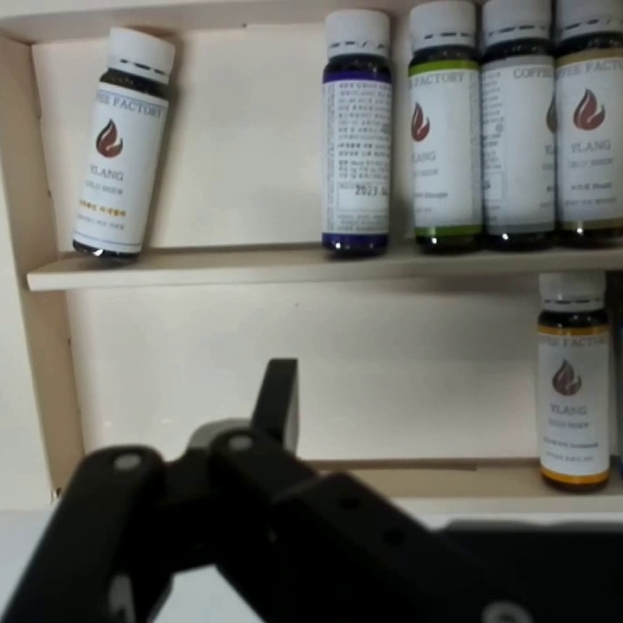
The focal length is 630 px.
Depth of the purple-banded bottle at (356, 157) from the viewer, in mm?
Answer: 211 millimetres
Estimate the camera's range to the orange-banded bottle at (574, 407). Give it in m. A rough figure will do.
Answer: 0.22 metres
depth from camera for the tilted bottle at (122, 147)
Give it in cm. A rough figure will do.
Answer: 22 centimetres
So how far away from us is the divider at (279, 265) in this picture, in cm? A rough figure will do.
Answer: 22 centimetres
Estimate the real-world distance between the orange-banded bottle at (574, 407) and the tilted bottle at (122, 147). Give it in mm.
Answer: 179 millimetres
